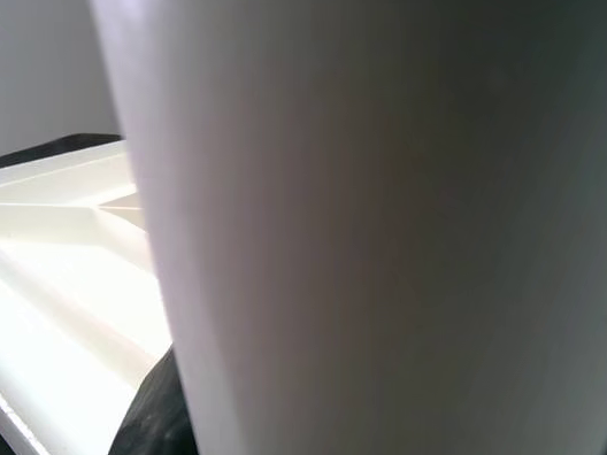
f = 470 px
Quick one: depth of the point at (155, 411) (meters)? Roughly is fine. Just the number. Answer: 0.06
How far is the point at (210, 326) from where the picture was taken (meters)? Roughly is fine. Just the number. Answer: 0.06
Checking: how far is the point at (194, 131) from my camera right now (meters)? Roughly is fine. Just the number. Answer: 0.05
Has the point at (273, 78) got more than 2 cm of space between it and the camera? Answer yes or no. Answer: Yes.
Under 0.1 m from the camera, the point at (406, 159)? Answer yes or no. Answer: Yes.
